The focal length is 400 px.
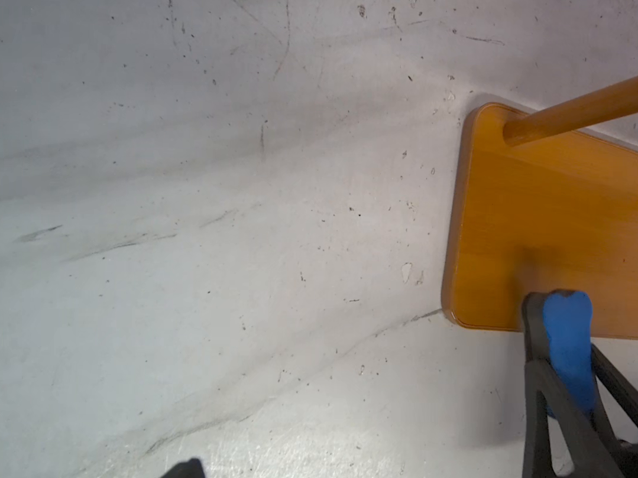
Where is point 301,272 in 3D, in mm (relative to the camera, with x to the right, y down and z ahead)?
(-8, 18, 228)

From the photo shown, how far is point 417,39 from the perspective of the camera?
0.239 m

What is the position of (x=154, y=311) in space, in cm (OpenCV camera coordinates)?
(-7.9, 3.4, 21.3)

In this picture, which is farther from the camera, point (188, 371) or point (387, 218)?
point (387, 218)

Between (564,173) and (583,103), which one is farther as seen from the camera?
(564,173)

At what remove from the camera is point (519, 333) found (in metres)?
0.260

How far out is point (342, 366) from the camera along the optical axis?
234 mm

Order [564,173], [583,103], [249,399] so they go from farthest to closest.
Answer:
1. [564,173]
2. [249,399]
3. [583,103]

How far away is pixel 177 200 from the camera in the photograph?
214 mm

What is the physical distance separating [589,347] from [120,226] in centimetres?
26.4

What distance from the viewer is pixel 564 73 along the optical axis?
263 millimetres

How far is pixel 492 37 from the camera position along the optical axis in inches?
9.84

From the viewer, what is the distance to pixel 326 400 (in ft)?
0.760

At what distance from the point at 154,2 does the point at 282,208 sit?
0.106 m

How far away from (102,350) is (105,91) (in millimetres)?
113

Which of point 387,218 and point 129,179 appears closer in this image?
point 129,179

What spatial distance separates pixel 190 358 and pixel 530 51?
277 millimetres

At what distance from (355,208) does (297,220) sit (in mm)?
34

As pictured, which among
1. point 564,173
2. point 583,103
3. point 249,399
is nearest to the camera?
point 583,103

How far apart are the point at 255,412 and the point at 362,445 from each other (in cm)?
6.8

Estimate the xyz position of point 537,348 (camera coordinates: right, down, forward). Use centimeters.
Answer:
(13.0, 6.1, 21.7)

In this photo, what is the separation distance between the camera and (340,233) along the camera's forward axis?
231mm

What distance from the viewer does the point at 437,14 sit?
0.242 metres
